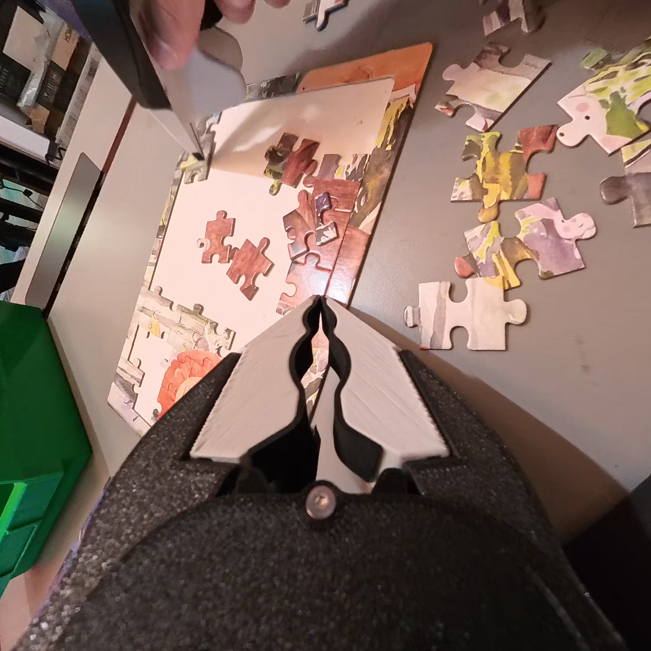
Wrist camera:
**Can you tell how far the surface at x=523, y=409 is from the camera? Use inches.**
The camera is 4.2 inches from the surface at x=523, y=409.

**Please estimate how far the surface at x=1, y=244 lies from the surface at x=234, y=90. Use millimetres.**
That's roughly 2474 millimetres.

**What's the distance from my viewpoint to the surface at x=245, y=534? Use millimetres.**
Somewhere near 47 millimetres.

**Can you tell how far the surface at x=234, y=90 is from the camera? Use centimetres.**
The depth is 16.6 centimetres.

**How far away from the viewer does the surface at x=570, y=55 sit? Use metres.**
The surface at x=570, y=55 sits about 0.112 metres away.

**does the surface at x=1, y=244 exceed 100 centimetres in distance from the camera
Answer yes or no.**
Yes

